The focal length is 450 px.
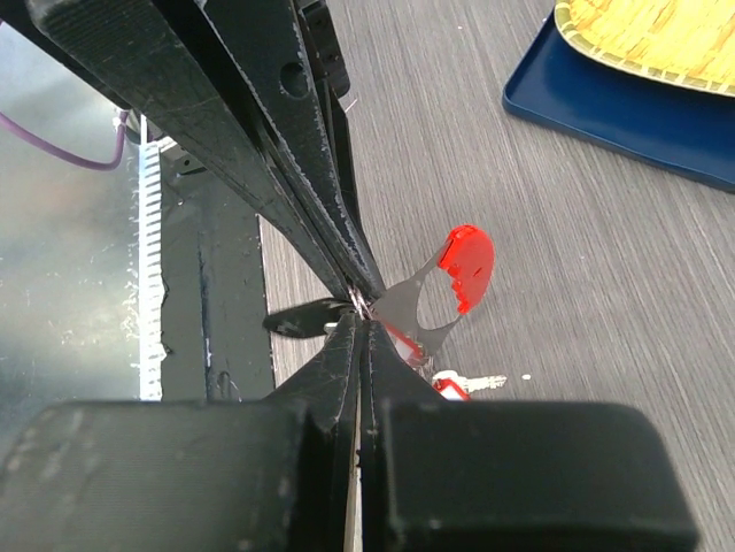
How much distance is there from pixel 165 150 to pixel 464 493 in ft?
1.63

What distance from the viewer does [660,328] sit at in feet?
0.98

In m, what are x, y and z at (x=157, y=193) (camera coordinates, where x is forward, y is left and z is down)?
(0.443, 0.209, -0.081)

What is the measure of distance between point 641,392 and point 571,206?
138mm

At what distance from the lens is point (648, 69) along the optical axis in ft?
1.02

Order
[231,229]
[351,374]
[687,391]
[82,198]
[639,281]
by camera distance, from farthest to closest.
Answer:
[82,198] > [231,229] > [639,281] > [687,391] > [351,374]

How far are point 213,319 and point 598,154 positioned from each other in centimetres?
34.0

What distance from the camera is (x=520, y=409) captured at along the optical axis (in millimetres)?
34

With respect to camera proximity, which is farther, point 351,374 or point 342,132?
point 342,132

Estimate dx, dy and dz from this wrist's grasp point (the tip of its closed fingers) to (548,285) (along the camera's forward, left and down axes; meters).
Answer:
(0.175, -0.132, -0.011)

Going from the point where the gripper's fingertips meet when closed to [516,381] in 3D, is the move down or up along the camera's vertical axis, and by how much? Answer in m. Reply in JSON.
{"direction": "down", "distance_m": 0.056}

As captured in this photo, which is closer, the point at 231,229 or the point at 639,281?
the point at 639,281

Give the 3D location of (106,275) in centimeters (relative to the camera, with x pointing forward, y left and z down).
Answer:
(43.2, 25.5, 0.0)

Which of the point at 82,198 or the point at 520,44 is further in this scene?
the point at 82,198

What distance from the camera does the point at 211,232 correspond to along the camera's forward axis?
0.41m

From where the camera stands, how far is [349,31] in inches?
17.30

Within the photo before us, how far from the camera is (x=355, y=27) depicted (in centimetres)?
43.9

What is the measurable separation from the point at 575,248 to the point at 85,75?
0.31 metres

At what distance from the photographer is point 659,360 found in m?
0.29

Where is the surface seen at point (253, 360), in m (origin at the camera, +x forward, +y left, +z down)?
(0.369, 0.095, 0.070)

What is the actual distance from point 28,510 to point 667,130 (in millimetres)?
406

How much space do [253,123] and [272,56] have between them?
0.02m

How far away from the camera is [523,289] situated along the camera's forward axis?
1.077ft

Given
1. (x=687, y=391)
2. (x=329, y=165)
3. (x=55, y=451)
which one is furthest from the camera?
(x=687, y=391)

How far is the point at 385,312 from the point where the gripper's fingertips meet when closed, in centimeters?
2.5

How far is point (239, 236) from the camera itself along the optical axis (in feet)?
1.33

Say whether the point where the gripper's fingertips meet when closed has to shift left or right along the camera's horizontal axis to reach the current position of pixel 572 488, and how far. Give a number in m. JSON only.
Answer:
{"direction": "right", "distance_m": 0.017}
